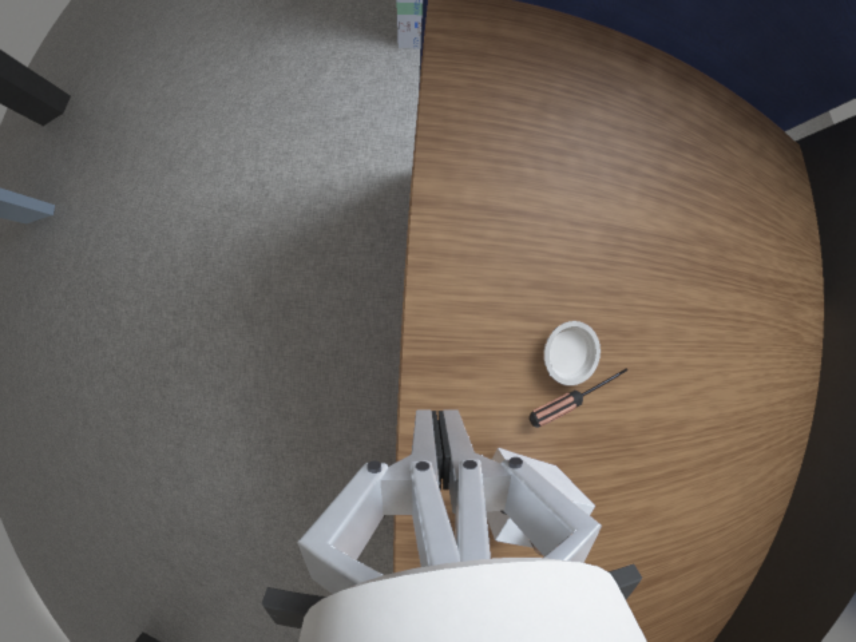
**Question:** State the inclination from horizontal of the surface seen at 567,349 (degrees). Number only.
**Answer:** 0

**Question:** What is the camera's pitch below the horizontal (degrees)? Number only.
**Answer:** 87

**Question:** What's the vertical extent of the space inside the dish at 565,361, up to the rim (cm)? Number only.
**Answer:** 1.0

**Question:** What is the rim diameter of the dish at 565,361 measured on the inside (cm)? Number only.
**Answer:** 4.5

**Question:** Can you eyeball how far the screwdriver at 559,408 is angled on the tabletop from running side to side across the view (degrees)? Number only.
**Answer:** 23

